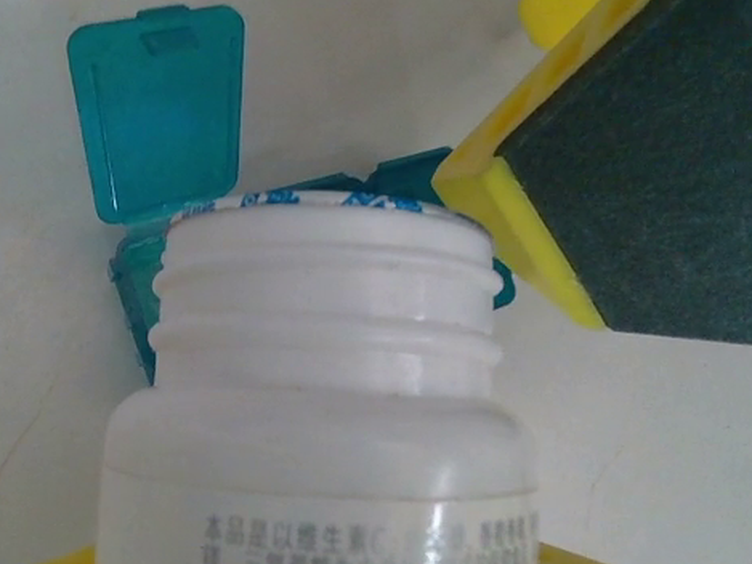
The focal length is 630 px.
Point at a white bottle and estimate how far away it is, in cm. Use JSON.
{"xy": [316, 535], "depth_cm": 5.1}
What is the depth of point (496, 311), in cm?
17.1
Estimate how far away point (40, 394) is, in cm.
13.3
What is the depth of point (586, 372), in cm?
17.8
